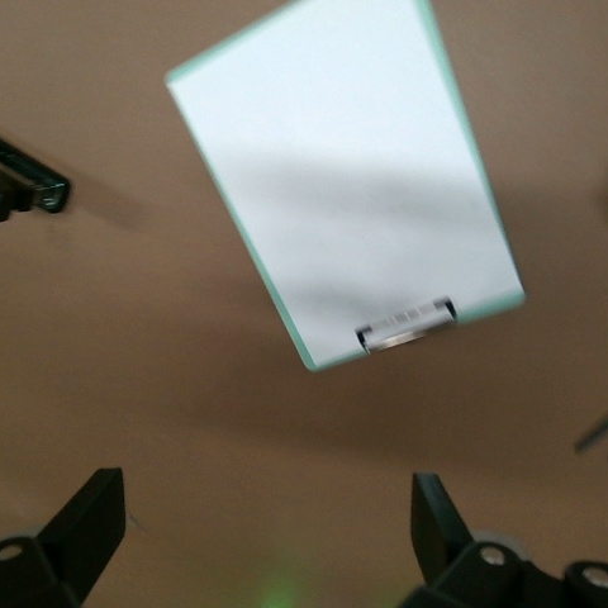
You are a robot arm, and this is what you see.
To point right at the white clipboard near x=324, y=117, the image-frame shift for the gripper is up.
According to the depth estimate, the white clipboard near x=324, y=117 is 41.9 centimeters from the camera.
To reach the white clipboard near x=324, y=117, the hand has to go right.
